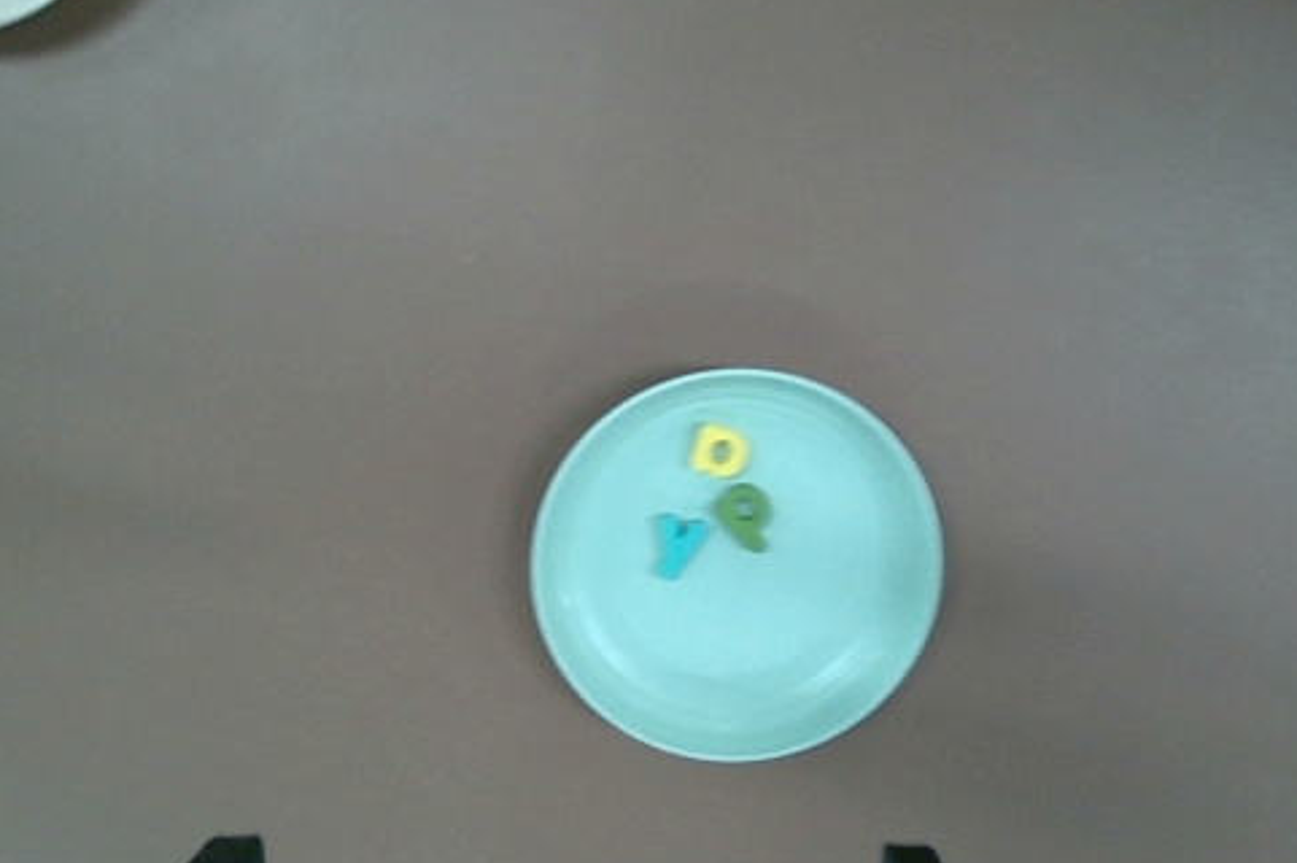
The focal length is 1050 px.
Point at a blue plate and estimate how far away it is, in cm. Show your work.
Position in the image: (718, 651)
Endpoints: (532, 564), (942, 564)
Apparent size = 942 − 532 = 410 px
True size ≈ 20.0 cm
Distance from the camera = focal length × true size ÷ apparent size = 1050 × 20.0 ÷ 410 = 51.2 cm
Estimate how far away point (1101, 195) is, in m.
0.50
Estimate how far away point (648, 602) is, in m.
0.53
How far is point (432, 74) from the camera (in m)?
0.49
